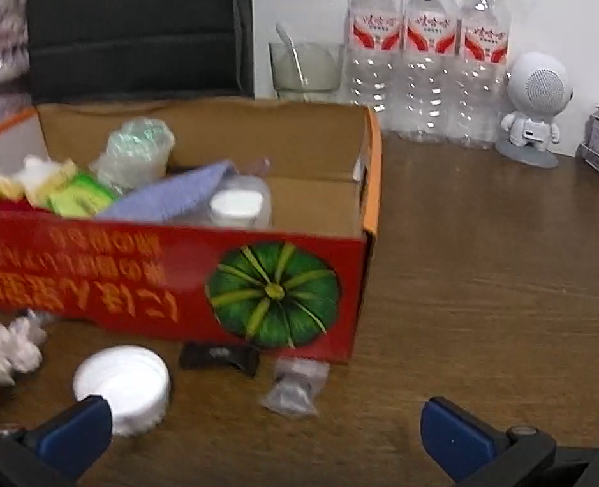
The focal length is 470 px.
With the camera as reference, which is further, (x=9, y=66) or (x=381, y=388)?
(x=9, y=66)

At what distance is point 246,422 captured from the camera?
18.6 centimetres

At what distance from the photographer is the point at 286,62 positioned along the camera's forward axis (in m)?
0.511

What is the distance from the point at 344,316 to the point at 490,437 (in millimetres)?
110

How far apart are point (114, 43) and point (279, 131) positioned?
22.5 centimetres

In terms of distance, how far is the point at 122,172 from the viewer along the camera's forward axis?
35.0 cm

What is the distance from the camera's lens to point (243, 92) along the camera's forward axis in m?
0.474

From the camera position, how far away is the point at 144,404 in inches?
6.79

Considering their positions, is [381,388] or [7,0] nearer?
[381,388]

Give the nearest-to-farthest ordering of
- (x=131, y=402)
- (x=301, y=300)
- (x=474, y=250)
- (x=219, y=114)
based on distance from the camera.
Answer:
(x=131, y=402) < (x=301, y=300) < (x=474, y=250) < (x=219, y=114)

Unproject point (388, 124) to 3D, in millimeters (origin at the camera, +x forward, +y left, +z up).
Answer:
(544, -106, 141)

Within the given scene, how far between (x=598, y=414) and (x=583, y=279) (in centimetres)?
13.2

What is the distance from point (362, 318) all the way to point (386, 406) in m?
0.062

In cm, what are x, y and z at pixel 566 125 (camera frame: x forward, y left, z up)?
(54.7, -35.5, 16.3)

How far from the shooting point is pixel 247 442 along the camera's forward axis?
0.177m

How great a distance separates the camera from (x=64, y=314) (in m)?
0.229

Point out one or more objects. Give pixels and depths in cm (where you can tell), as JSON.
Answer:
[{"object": "white cap", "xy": [123, 387], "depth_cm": 18.0}, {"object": "wooden table", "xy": [554, 307], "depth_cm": 26.3}, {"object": "little clear baggie", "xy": [295, 390]}, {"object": "purple cloth", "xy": [171, 195], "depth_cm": 24.9}, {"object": "red cardboard box", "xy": [113, 269], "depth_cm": 20.6}]

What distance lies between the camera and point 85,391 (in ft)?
0.575
